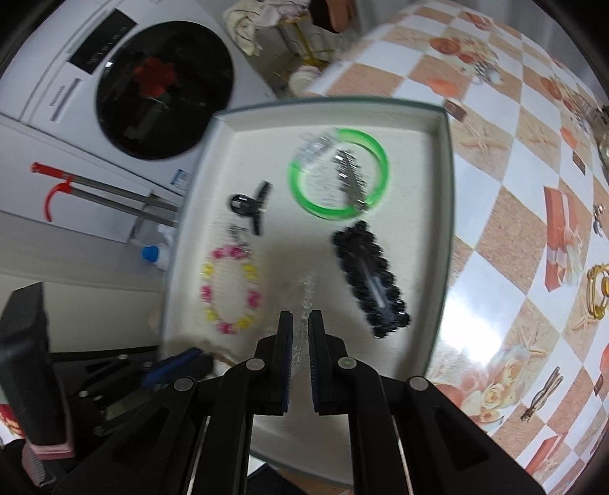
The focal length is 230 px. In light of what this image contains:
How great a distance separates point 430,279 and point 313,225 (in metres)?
0.095

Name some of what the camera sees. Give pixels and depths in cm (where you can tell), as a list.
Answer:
- counter (513,190)
- black beaded hair clip (370,278): 15.3 cm
- clear crystal bead bracelet (307,303)
- white front-loading washing machine (159,83): 45.7 cm

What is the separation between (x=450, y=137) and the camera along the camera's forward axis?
119 mm

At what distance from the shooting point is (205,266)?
20.9 cm

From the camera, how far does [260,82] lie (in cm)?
74.7

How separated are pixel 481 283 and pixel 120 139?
2.798 ft

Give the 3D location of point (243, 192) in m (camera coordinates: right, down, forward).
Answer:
(-0.051, -0.063, 0.207)

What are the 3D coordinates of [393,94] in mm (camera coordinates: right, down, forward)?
(93, -161, 172)

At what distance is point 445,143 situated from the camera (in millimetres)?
126

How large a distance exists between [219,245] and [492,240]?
0.233m

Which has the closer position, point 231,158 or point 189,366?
point 189,366

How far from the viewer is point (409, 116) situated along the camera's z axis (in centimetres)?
14.4

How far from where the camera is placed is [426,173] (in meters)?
0.153

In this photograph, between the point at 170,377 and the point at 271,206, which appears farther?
the point at 271,206

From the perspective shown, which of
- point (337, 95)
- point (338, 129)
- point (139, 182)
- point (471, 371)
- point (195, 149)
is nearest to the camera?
point (471, 371)

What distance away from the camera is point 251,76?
695mm

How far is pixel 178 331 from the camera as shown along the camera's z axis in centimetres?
21.1

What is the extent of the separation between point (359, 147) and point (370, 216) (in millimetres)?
61
